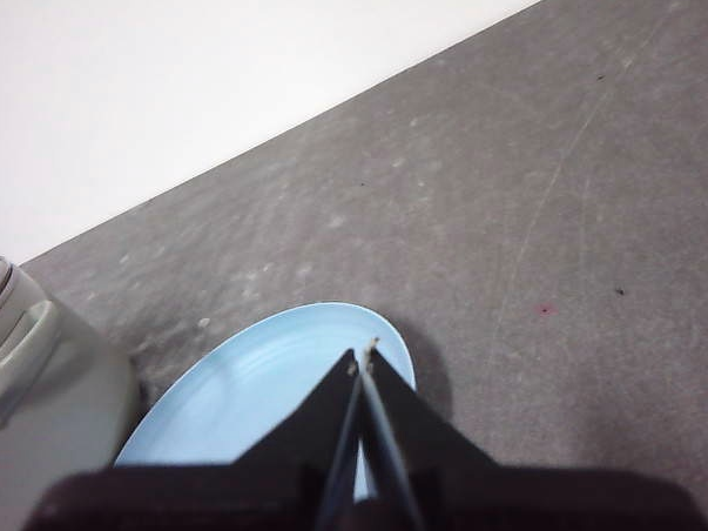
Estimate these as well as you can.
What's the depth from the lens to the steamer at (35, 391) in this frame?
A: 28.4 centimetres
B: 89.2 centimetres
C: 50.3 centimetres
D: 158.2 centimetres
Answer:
A
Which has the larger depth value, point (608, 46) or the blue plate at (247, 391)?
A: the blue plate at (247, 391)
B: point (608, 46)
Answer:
B
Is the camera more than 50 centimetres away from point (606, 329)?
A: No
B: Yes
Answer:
A
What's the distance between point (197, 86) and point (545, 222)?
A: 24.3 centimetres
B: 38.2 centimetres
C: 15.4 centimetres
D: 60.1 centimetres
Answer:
D
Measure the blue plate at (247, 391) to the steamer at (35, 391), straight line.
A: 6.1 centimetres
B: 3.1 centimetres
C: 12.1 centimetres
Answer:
C
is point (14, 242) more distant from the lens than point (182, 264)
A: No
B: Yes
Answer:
B
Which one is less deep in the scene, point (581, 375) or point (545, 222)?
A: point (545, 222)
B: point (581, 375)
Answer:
B
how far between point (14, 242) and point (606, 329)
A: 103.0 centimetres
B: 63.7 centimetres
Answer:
A
